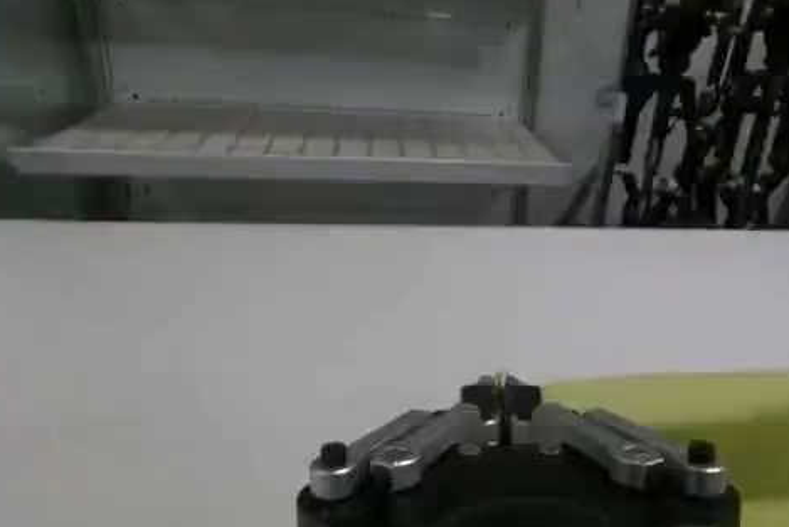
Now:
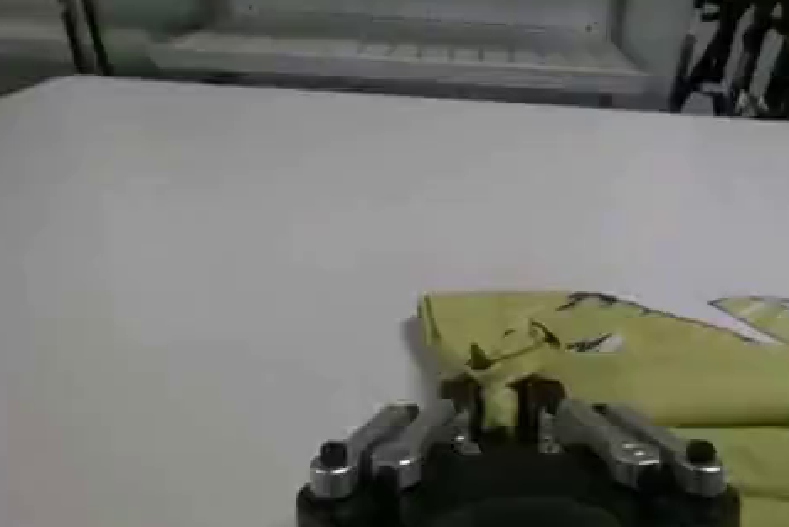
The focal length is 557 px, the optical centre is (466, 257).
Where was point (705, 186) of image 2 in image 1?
[701, 331]
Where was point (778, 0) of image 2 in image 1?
[677, 92]
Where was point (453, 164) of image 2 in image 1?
[426, 328]
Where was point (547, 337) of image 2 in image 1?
out of view
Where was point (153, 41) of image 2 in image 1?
[16, 143]
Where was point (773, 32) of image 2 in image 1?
[675, 120]
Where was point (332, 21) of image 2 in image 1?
[230, 110]
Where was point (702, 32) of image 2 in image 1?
[607, 116]
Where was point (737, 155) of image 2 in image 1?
[712, 283]
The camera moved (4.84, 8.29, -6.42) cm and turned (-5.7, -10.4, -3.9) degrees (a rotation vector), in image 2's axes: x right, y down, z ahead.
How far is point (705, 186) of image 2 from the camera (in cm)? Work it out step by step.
In image 1: (701, 331)
Lens distortion: small
Without the rotation = (701, 331) rotated by (5.7, 10.4, 3.9) degrees = (824, 300)
Disparity in x = 824 - 705 = 119 px
Pixels from centre = 824 - 466 = 358 px
Depth = (focal length * move right - pixels from centre * move ahead) / disparity = (557 * 4.84 - 358 * (-6.42)) / 119 = (2695.88 - (-2298.36)) / 119 = 4994.24 / 119 = 42.0 cm
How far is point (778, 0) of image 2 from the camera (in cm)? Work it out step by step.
In image 1: (677, 92)
Lens distortion: small
Without the rotation = (677, 92) rotated by (5.7, 10.4, 3.9) degrees = (828, 31)
Disparity in x = 828 - 778 = 50 px
Pixels from centre = 828 - 466 = 362 px
Depth = (focal length * move right - pixels from centre * move ahead) / disparity = (557 * 4.84 - 362 * (-6.42)) / 50 = (2695.88 - (-2324.04)) / 50 = 5019.92 / 50 = 100.4 cm
